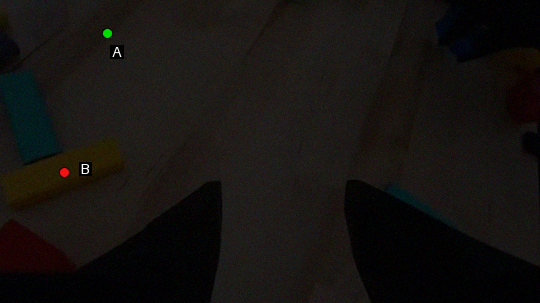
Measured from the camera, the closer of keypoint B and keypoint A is keypoint B.
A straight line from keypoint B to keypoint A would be 14 centimeters long.
